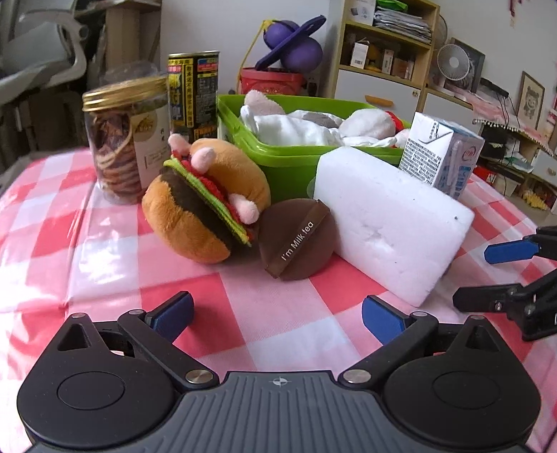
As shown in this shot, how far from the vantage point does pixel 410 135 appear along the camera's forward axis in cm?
19.0

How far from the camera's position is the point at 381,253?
6.31 inches

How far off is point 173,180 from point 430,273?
159 millimetres

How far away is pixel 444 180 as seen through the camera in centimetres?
18.2

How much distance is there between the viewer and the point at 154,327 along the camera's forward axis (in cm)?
9.3

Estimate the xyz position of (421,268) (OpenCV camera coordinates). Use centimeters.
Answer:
(8.5, 2.4, 14.2)

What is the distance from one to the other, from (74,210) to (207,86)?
18.2 centimetres

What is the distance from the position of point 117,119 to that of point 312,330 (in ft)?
0.71

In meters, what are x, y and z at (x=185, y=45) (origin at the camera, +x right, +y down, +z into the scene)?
(-0.445, -0.874, 1.018)

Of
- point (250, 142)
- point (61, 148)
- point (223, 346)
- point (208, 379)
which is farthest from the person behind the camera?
point (61, 148)

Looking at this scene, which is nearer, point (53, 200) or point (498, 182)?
point (53, 200)

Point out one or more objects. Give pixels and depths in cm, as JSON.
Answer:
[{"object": "green bin", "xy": [280, 162], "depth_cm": 17.1}, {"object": "white sponge block", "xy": [389, 223], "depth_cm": 14.8}, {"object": "tall can", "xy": [193, 95], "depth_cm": 23.0}, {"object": "plush hamburger", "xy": [205, 200], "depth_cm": 14.1}, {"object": "gold-lidded cookie jar", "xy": [123, 137], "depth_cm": 19.1}]

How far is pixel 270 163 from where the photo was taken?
17.1 centimetres

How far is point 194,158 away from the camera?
0.447ft

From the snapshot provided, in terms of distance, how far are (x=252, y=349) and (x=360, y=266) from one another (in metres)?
0.09

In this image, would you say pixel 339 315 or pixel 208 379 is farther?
pixel 339 315

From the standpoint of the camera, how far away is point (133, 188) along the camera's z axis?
22.0 centimetres

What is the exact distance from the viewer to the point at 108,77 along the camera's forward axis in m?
0.77
